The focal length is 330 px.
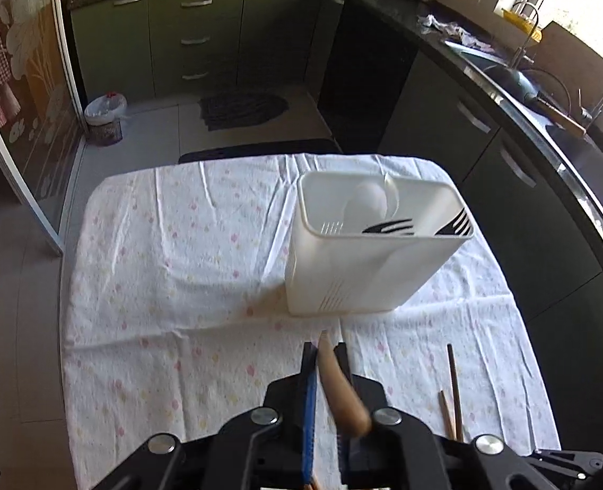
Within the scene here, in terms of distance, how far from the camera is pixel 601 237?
0.422 metres

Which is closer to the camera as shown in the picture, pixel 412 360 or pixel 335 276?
pixel 335 276

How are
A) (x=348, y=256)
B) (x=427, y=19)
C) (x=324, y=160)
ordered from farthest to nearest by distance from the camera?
(x=427, y=19) → (x=324, y=160) → (x=348, y=256)

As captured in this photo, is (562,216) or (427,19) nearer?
(562,216)

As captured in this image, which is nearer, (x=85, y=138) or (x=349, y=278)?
(x=349, y=278)

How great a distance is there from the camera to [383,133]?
114.8 cm

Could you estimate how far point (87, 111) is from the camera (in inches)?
52.79

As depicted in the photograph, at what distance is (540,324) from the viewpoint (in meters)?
0.598

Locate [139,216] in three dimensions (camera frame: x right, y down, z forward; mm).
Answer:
(-216, -41, 397)

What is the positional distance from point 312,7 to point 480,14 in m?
0.847

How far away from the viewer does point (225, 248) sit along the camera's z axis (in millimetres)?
388

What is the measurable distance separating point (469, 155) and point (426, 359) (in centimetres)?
63.5

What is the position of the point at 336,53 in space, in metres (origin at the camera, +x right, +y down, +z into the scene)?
(0.150, -0.921, 1.361)

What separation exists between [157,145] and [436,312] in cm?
157.9

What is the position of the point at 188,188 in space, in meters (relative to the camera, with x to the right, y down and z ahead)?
(-0.159, -0.080, 0.433)

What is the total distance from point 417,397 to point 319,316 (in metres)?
0.144

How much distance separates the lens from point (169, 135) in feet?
5.141

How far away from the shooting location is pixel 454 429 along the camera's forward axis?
0.294 m

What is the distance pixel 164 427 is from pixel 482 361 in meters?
0.378

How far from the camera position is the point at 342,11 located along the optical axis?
1.199m

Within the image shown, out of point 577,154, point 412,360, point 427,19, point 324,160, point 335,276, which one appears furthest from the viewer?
point 427,19

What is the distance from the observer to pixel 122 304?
1.079 ft

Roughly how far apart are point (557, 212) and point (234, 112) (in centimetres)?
164.5
